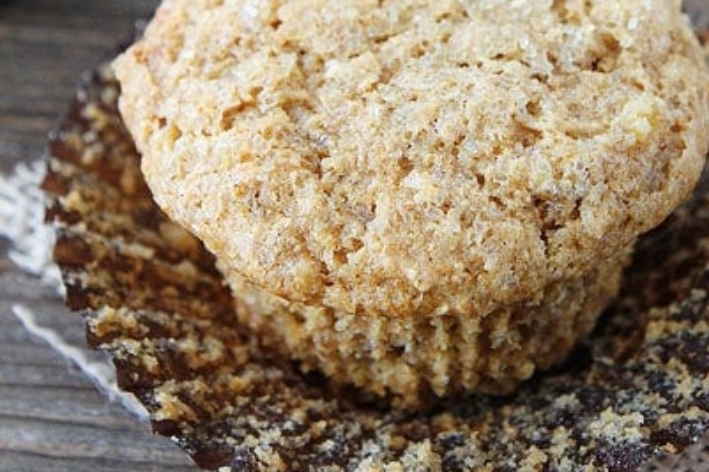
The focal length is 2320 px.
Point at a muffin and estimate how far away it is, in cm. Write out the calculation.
Location: (418, 131)
Endpoints: (121, 105), (704, 158)
Apparent span = √((704 − 121)² + (158 − 105)²) = 585 px
True span ≈ 7.4 cm
Distance from the camera = focal length × true span / apparent span = 2320 × 7.4 / 585 = 29.3 cm
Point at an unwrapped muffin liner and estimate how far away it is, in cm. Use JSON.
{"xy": [453, 444], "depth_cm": 29.1}
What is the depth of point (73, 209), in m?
0.31
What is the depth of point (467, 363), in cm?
29.7
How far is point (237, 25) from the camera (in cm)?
30.3
